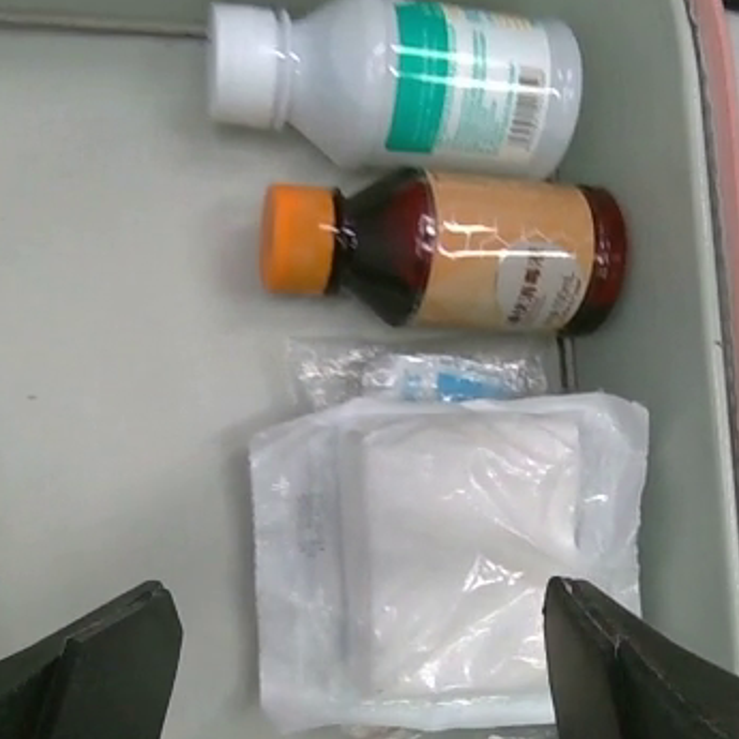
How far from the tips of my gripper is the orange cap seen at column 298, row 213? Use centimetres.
11.5cm
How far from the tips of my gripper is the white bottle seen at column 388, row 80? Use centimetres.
14.2cm
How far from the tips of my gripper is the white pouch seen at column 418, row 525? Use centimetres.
7.3cm
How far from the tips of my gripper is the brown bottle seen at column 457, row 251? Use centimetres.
11.2cm
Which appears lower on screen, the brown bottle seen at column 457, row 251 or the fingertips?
the fingertips
